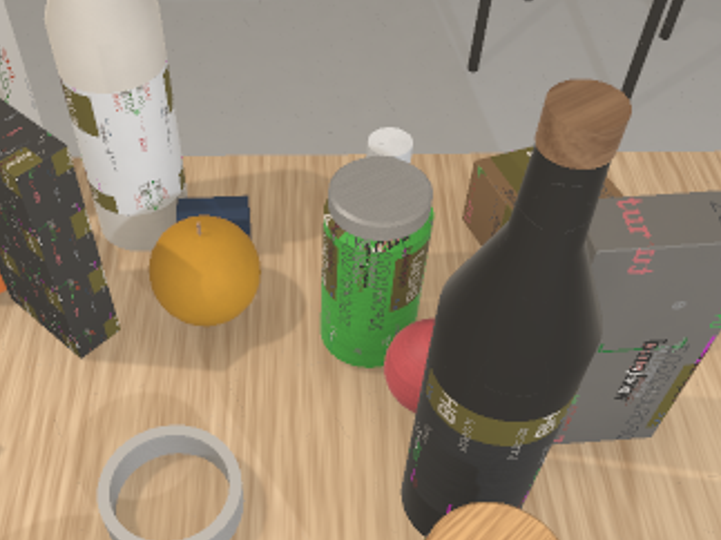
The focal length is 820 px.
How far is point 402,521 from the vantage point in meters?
0.516

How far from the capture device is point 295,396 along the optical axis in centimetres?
57.7

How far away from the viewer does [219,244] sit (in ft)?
1.881

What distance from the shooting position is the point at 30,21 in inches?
91.03

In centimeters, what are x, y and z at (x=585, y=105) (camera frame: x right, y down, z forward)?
(7.9, -5.7, 31.1)

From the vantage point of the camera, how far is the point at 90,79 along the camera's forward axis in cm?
54.9

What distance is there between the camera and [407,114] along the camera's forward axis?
6.853 feet

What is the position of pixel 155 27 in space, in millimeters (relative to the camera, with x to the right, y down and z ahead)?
(-136, -158, 554)

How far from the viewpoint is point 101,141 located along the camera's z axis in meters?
0.587

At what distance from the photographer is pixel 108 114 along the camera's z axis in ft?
1.868

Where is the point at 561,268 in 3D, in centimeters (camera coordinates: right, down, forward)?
(8.2, 0.0, 34.9)

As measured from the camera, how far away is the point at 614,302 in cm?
45.3
